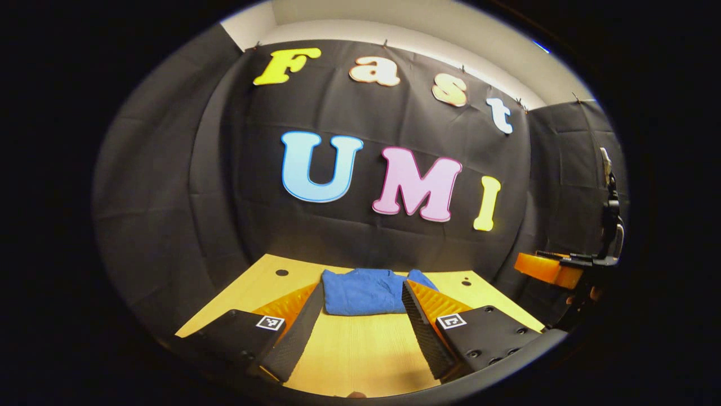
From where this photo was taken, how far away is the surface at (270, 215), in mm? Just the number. 716
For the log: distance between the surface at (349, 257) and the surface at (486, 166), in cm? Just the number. 82.7
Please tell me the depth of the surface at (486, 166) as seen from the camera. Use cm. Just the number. 71.2
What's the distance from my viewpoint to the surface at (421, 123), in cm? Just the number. 66.9
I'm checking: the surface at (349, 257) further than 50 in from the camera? Nope.
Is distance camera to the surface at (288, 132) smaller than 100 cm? Yep.
